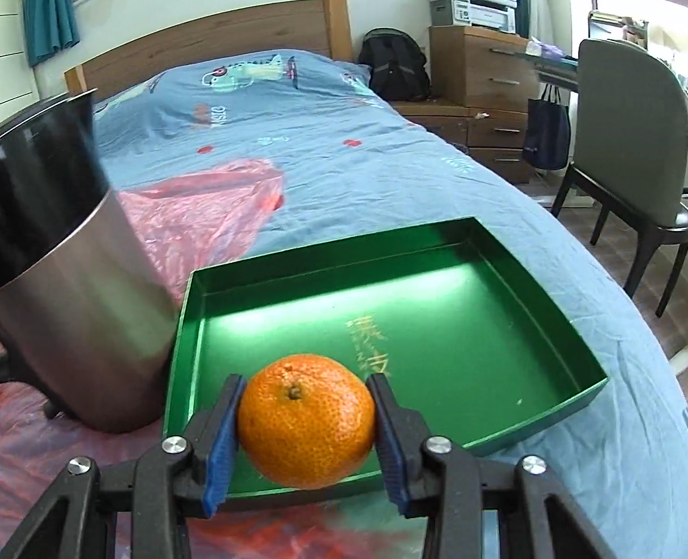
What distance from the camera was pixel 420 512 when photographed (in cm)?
6.1

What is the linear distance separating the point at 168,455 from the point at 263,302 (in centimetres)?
24.3

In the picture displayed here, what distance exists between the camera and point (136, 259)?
0.643ft

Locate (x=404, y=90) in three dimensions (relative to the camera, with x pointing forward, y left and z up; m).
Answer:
(1.418, -0.320, 0.924)

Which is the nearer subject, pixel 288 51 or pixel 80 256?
pixel 80 256

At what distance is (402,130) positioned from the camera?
76.2cm

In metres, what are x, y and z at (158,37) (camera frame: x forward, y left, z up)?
(1.162, 0.891, 1.269)

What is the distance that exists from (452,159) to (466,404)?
1.677ft

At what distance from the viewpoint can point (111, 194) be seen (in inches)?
6.91

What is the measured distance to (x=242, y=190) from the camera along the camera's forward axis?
48.4 centimetres

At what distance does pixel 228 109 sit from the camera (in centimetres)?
100.0

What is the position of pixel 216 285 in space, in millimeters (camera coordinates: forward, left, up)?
(312, 126, -5)

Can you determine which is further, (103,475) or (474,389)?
(474,389)

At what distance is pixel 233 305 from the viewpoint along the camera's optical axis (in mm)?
301

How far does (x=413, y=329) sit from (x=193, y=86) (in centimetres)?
120.6

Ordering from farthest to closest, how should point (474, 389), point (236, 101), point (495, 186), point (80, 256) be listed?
point (236, 101), point (495, 186), point (474, 389), point (80, 256)

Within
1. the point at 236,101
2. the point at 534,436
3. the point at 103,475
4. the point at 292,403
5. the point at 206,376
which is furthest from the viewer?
the point at 236,101

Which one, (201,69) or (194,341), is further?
(201,69)

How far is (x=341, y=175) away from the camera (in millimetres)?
515

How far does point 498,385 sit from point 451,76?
1.67 meters

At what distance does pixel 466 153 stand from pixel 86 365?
1715 mm

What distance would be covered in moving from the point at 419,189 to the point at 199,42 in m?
1.55

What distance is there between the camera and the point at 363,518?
0.15 meters
